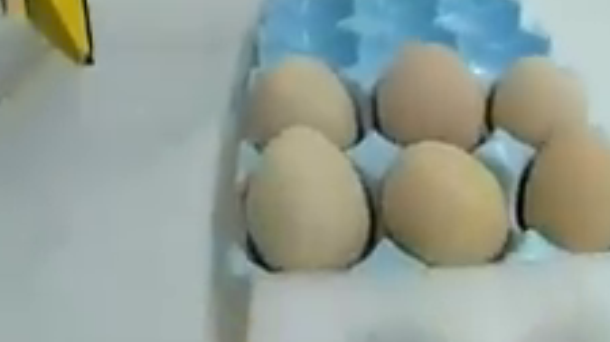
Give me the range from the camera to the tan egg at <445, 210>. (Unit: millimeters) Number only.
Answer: 175
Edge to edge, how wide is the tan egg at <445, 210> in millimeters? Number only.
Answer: 40
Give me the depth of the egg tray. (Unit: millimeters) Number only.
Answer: 280
